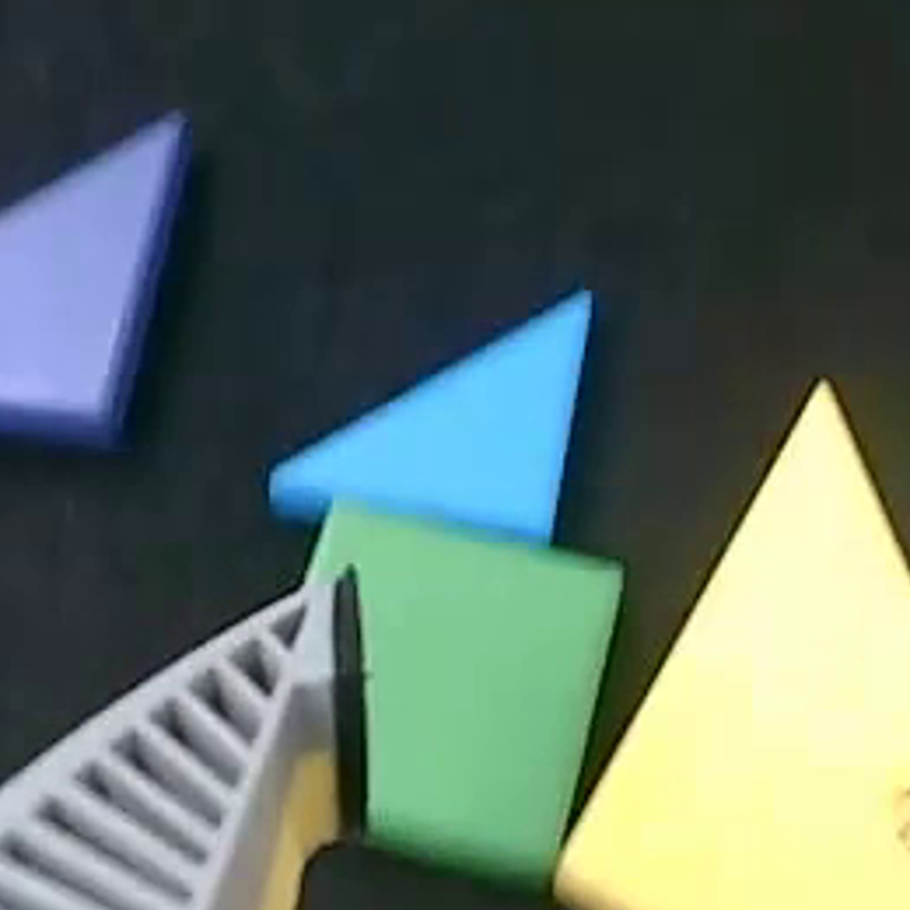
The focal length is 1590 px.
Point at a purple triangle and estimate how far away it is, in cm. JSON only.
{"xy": [5, 309], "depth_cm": 19.7}
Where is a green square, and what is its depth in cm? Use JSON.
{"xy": [474, 691], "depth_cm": 17.1}
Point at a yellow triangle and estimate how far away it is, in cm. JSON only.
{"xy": [775, 705], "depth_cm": 17.0}
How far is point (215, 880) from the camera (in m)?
0.095
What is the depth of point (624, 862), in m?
0.162
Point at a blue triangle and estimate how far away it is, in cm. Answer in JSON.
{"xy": [456, 439], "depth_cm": 18.9}
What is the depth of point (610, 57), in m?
0.227
